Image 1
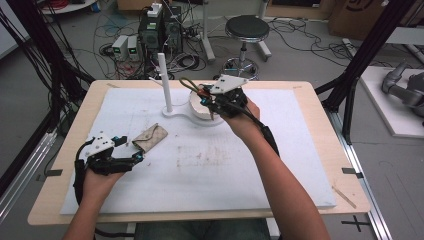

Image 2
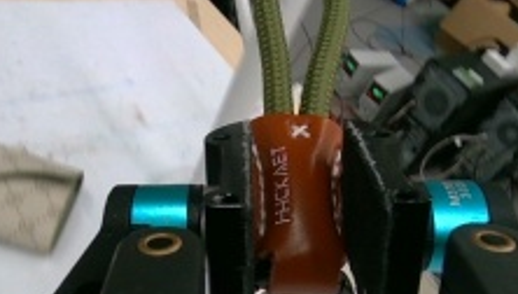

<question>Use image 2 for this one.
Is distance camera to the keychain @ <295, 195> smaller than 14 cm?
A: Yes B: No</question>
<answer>A</answer>
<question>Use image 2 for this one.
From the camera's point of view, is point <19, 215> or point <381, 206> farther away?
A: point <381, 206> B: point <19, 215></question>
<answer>B</answer>
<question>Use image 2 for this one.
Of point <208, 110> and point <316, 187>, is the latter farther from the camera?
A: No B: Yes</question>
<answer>A</answer>
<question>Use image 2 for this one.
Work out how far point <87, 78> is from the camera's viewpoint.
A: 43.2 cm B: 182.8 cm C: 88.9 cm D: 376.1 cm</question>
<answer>A</answer>
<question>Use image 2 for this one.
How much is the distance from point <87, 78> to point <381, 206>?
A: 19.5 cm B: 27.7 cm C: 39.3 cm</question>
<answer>C</answer>
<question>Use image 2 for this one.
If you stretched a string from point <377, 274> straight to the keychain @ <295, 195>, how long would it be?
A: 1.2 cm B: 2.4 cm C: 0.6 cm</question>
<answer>B</answer>
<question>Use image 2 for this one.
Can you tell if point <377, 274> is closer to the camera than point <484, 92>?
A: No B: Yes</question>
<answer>B</answer>
